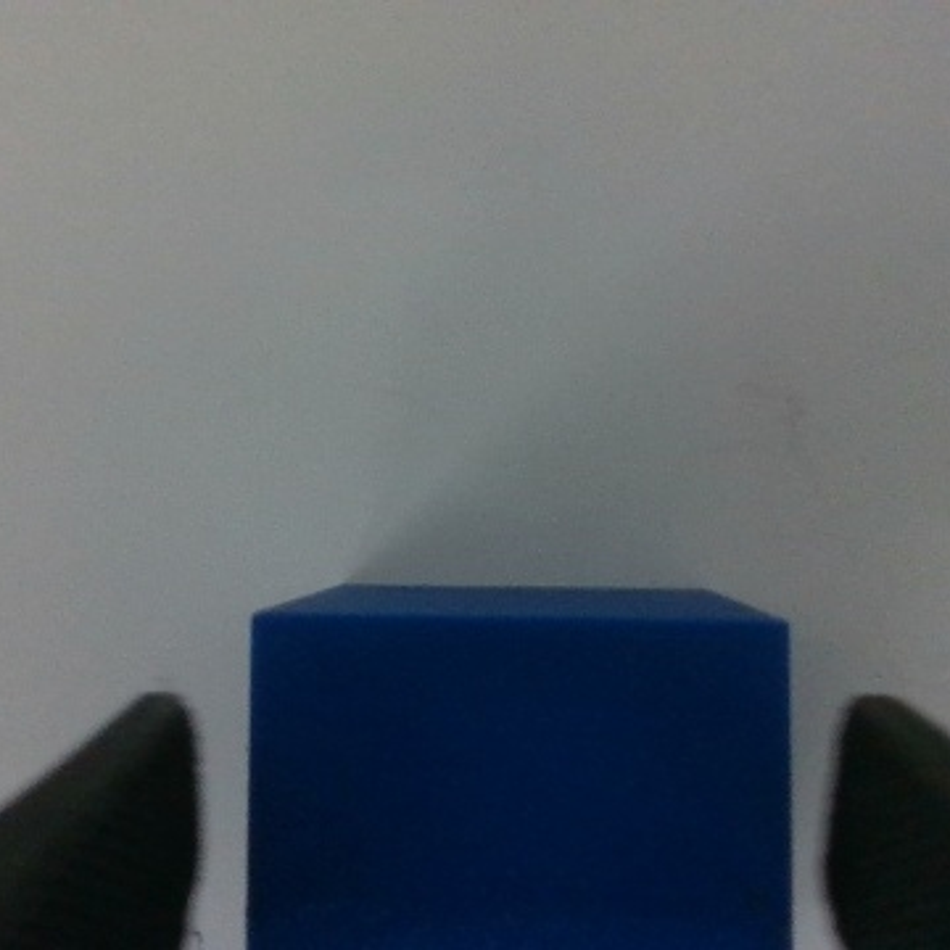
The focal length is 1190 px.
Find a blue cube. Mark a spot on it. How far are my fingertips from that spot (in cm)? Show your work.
Where the fingertips would meet: pixel (499, 803), depth ≈ 11.9 cm
Blue cube: pixel (523, 737), depth ≈ 11.0 cm
Ahead = object depth - fingertip depth = 11.0 - 11.9 = -0.9 cm
Right of the fingertips ≈ 0.2 cm
Down from the fingertips ≈ -0.8 cm
Distance = √(ahead² + right² + down²) = √((-0.9)² + 0.2² + (-0.8)²) = 1.2 cm
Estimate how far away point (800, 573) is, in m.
0.158
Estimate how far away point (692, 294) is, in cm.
16.1
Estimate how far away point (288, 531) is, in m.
0.162
